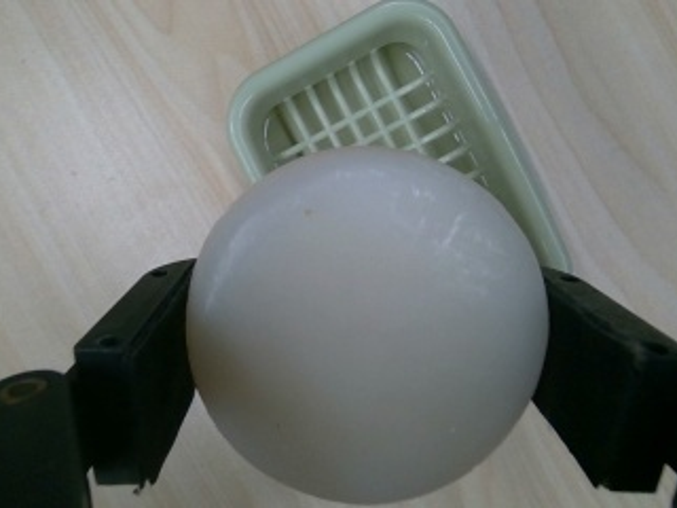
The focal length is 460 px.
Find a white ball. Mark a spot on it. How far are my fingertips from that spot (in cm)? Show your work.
Where the fingertips would meet: pixel (346, 280), depth ≈ 11.2 cm
White ball: pixel (369, 307), depth ≈ 7.4 cm
Ahead = object depth - fingertip depth = 7.4 - 11.2 = -3.8 cm
Right of the fingertips ≈ 0.1 cm
Down from the fingertips ≈ 0.2 cm
Total distance = √(ahead² + right² + down²) = √((-3.8)² + 0.1² + 0.2²) = 3.8 cm
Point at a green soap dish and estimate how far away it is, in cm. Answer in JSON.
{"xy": [381, 85], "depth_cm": 17.1}
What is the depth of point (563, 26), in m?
0.175
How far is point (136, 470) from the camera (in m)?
0.070
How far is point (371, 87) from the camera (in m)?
0.171
